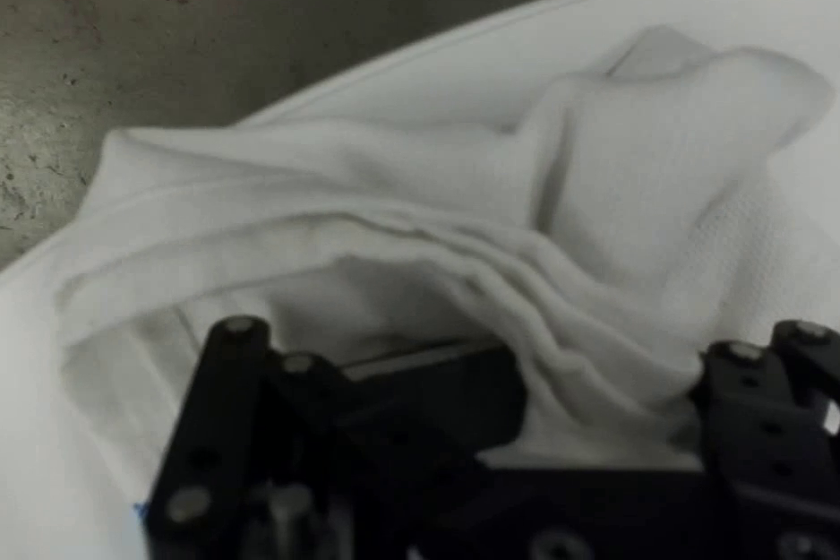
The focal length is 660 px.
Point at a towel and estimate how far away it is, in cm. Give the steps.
Pixel: (588, 236)
Opposite edges: (63, 364), (811, 221)
Apparent span = √((811 - 63)² + (364 - 221)²) = 762 px
True span ≈ 17.0 cm
Depth = focal length · true span / apparent span = 660 · 17.0 / 762 = 14.7 cm
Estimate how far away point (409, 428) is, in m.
0.09
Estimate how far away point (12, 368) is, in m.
0.16
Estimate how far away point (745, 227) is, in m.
0.15
